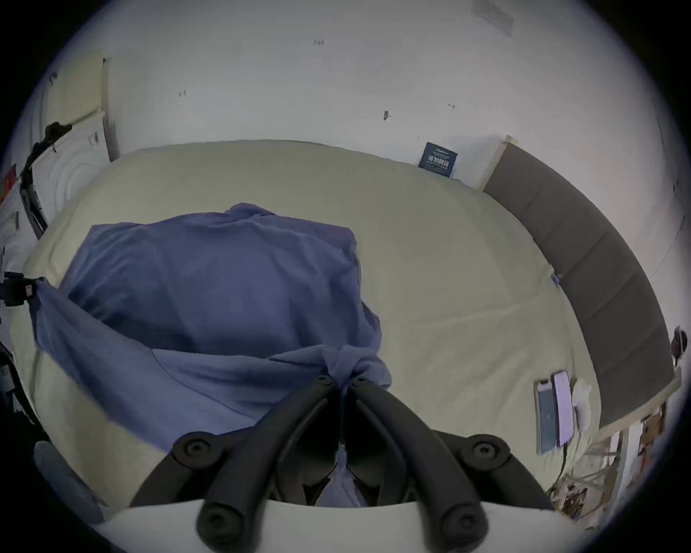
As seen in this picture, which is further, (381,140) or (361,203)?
(381,140)

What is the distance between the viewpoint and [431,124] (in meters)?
0.69

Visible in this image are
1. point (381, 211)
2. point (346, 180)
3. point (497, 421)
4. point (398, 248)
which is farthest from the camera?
point (346, 180)

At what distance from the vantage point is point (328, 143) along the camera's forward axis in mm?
767

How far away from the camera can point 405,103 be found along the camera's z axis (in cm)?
62.3

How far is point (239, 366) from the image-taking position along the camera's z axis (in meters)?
0.15

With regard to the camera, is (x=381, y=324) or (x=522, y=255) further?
(x=522, y=255)

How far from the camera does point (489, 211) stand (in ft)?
1.96

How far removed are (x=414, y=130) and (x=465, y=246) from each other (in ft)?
2.14

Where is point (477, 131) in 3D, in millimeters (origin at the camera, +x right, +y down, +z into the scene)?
(620, -683, 665)

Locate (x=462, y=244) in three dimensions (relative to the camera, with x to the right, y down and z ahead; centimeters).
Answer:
(26.2, -7.3, 40.9)

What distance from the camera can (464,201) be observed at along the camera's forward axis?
0.60 metres

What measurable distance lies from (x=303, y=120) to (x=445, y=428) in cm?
101.7

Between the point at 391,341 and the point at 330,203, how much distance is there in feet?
0.98

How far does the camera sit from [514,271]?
15.28 inches

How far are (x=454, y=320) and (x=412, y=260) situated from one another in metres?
0.12

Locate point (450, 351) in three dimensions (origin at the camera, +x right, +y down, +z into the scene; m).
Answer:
(0.142, 0.101, 0.243)

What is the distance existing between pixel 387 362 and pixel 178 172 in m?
0.70

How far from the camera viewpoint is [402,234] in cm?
38.2

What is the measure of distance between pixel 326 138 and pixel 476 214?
673 mm

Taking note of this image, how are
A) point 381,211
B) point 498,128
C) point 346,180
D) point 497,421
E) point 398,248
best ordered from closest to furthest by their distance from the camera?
point 497,421, point 398,248, point 381,211, point 346,180, point 498,128

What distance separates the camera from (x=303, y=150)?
0.64 meters

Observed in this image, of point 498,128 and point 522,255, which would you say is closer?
point 522,255
